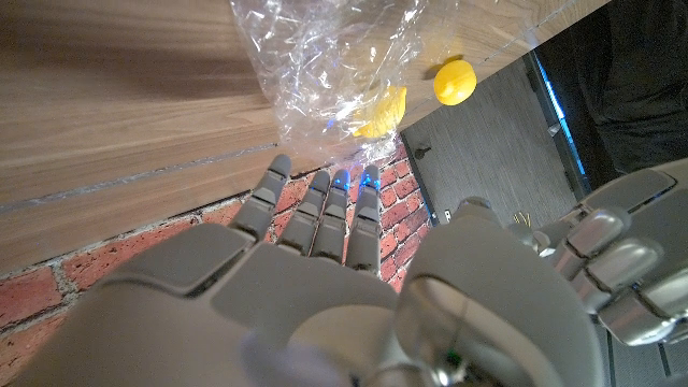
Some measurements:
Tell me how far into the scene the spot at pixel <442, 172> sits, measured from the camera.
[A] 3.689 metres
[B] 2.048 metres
[B] 2.048 metres
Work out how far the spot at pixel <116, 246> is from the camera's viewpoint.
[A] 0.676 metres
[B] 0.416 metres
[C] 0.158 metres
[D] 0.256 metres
[B] 0.416 metres
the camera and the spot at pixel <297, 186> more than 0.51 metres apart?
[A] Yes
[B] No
[A] Yes
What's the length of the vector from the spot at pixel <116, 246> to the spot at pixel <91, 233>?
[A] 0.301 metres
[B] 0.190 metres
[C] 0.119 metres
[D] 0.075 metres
[D] 0.075 metres
